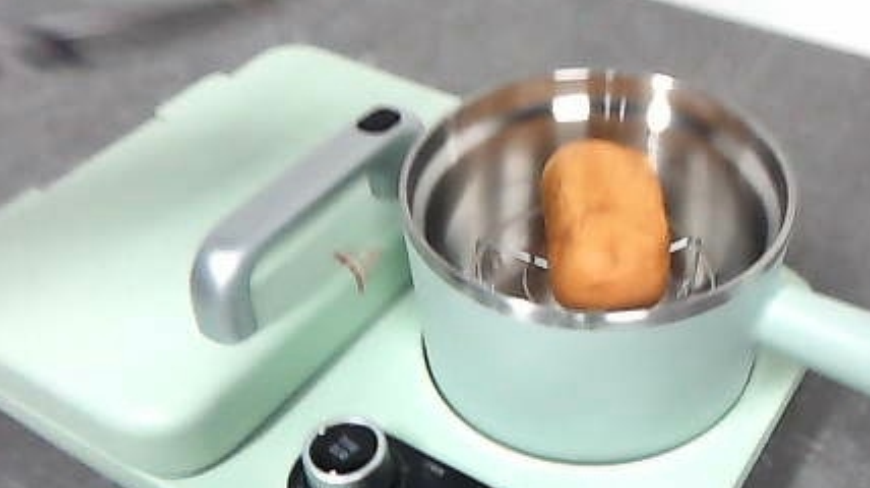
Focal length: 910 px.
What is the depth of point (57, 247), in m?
0.417
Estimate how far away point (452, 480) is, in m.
0.373
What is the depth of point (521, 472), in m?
0.378
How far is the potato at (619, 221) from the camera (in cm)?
36.9
